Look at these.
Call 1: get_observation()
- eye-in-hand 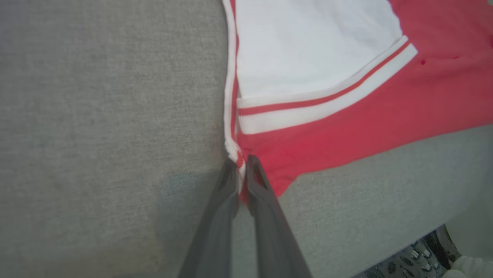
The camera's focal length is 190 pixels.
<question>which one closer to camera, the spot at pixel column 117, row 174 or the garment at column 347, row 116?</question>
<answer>The spot at pixel column 117, row 174.</answer>
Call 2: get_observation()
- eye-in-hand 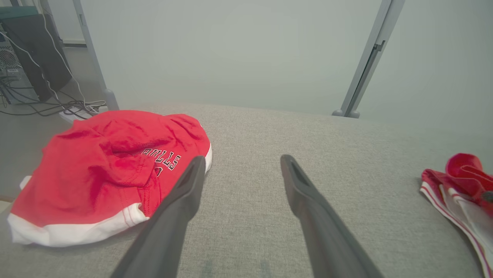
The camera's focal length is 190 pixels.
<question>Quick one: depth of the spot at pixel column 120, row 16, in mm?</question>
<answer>About 603 mm.</answer>
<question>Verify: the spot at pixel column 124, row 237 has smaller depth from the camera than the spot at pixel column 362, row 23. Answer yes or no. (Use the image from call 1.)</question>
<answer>Yes.</answer>
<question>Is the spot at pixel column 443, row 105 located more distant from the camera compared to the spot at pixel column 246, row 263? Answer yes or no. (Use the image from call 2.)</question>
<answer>Yes.</answer>
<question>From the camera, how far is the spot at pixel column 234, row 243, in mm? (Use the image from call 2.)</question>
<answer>About 176 mm.</answer>
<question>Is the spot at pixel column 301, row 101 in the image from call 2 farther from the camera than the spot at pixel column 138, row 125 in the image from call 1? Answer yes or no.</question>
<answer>Yes.</answer>
